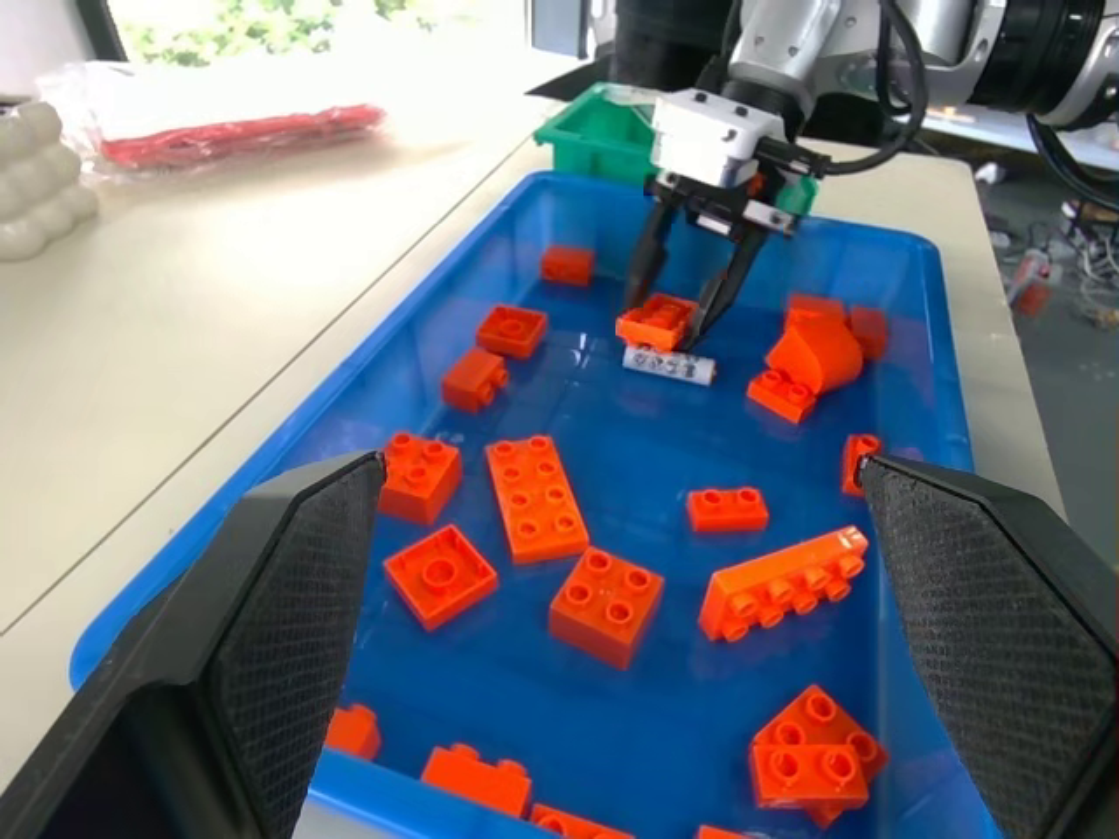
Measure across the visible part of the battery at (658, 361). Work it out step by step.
Real size: about 4.4 cm
Opposite edges: (625, 354), (714, 374)
Apparent size = sqrt((714 - 625)^2 + (374 - 354)^2) = 91 px
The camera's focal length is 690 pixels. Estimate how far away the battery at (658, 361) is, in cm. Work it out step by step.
Depth = focal length * real size / apparent size = 690 * 4.4 / 91 = 33.4 cm
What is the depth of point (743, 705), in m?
0.219
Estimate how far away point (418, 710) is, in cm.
21.2
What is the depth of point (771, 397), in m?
0.329
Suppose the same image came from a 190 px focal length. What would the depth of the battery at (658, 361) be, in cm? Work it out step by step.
Depth = focal length * real size / apparent size = 190 * 4.4 / 91 = 9.2 cm
